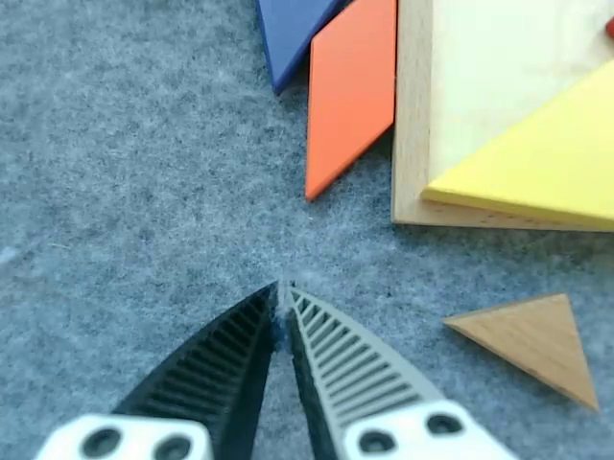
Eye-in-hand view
The z-distance from the camera to the orange parallelogram near (349, 91) is 12 centimetres.
Along the camera's viewing axis, the spot at pixel (554, 261) is 13 centimetres out.
The image puts the spot at pixel (591, 16) at a depth of 13 centimetres.
The spot at pixel (554, 261) and the small wooden triangle near (529, 340) are 3 centimetres apart.
The distance between the camera and the spot at pixel (200, 80) comes out to 14 centimetres.
The image puts the small wooden triangle near (529, 340) at a depth of 12 centimetres.
The z-distance from the camera to the spot at pixel (103, 226) is 13 centimetres.
In this image, the depth of the spot at pixel (166, 184) is roughly 13 centimetres.
